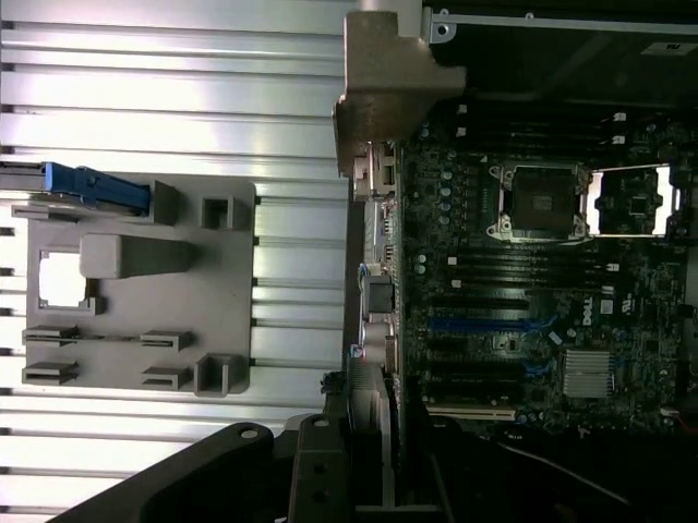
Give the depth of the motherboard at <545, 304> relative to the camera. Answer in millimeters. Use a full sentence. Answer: From where the picture was taken, the motherboard at <545, 304> is about 401 mm away.
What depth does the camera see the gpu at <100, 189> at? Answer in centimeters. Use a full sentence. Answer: The distance from the camera to the gpu at <100, 189> is 30.0 cm.
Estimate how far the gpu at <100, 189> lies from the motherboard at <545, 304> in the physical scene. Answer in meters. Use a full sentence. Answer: As the crow flies, the motherboard at <545, 304> to the gpu at <100, 189> is 0.384 m.
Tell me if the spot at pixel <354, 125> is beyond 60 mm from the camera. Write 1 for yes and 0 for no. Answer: 1
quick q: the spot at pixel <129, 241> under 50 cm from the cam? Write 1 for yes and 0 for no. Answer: 1
